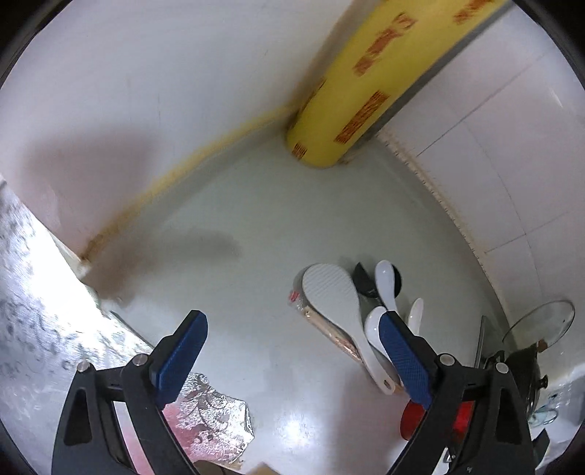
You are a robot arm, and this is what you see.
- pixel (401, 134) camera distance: 35 cm.
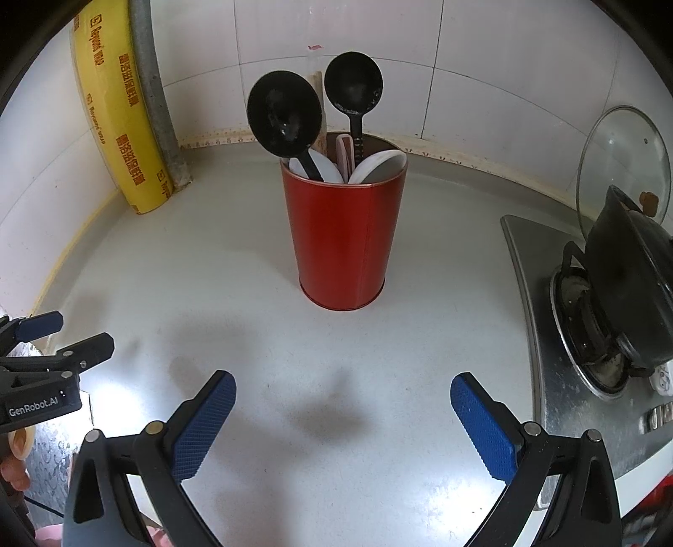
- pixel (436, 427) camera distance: 21 cm.
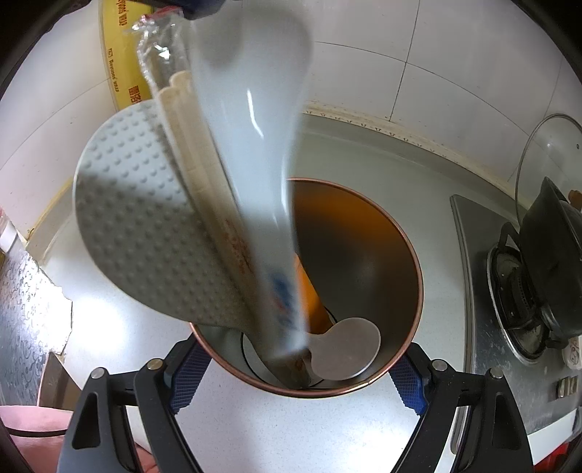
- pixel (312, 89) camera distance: 34 cm.
